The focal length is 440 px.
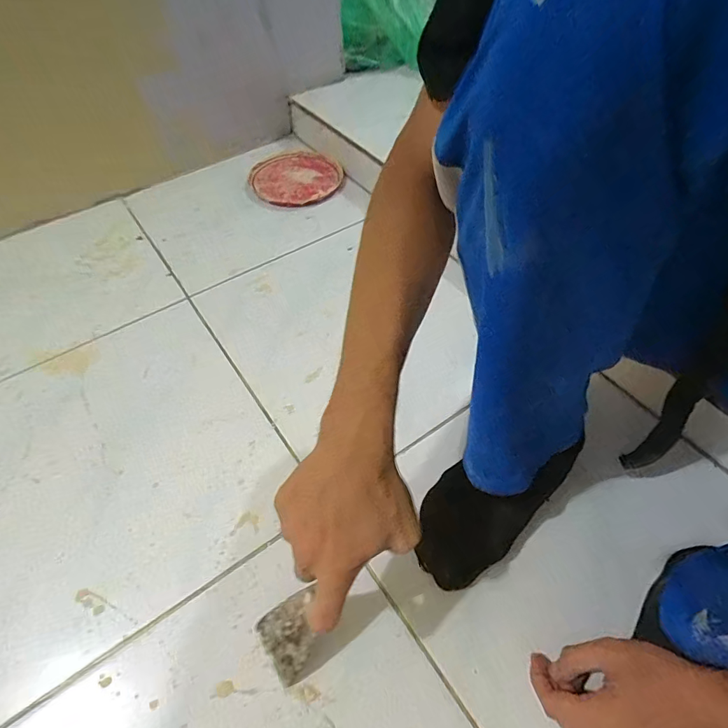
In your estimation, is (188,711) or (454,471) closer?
(188,711)

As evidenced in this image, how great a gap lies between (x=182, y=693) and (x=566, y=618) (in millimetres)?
366

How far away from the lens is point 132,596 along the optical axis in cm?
44.2

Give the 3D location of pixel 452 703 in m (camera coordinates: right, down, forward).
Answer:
(0.079, 0.305, 0.391)

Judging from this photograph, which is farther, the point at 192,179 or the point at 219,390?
the point at 192,179

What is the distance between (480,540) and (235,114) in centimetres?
90.6

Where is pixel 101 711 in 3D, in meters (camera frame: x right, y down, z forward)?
(-0.231, 0.306, 0.384)

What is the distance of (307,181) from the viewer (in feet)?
2.905

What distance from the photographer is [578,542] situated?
0.469 meters

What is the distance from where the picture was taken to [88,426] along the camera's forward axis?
556mm

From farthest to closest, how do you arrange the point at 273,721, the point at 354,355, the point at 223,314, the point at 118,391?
the point at 223,314 > the point at 118,391 > the point at 273,721 > the point at 354,355

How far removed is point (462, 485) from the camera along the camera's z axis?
1.554 ft

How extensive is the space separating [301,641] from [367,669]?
0.247 feet

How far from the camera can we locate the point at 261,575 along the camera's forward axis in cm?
44.9

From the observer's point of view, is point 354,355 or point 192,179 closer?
point 354,355

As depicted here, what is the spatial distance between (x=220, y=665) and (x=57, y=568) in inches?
8.13

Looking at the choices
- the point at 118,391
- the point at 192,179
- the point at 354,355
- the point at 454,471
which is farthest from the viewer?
the point at 192,179

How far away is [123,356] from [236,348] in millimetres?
157

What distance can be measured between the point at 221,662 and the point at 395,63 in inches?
46.98

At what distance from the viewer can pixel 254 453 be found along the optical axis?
0.530 meters

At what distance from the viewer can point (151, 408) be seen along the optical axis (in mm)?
581

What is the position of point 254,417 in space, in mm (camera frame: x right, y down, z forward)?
(-142, 70, 566)

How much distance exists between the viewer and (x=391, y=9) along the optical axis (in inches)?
39.01
